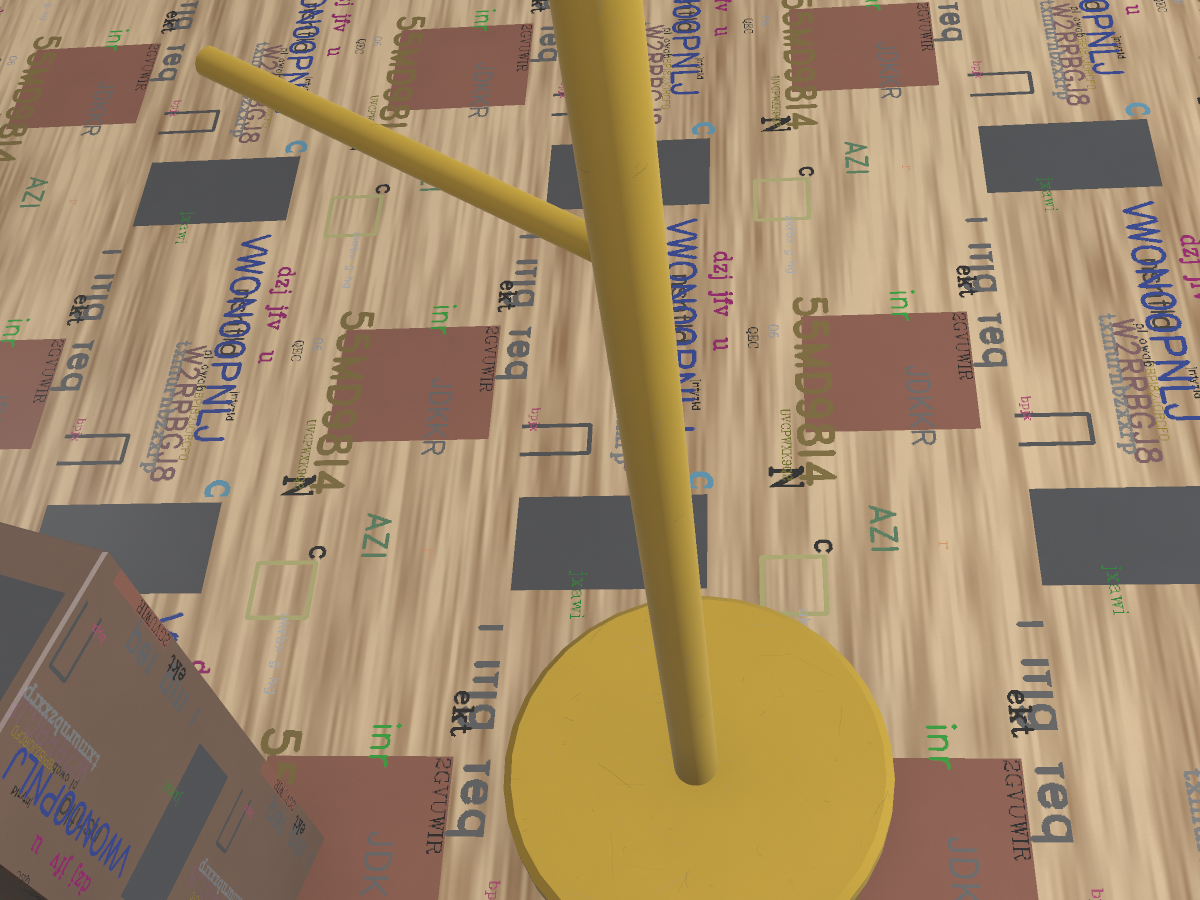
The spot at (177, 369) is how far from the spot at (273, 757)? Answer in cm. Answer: 19.7
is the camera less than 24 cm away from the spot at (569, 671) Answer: no
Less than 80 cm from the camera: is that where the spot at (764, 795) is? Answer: yes
